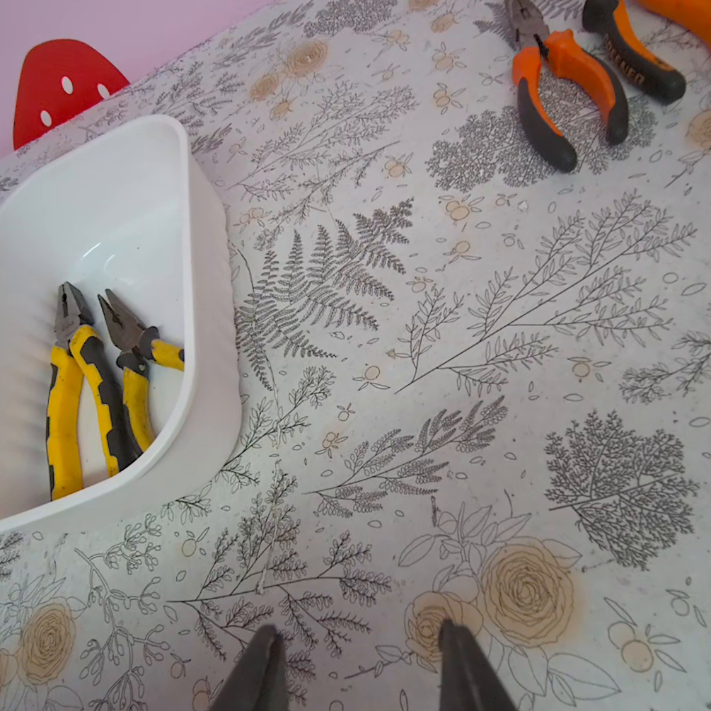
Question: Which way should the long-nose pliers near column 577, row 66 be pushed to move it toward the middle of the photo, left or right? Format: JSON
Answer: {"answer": "left"}

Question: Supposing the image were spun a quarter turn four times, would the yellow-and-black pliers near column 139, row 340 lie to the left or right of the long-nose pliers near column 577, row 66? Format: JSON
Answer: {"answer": "left"}

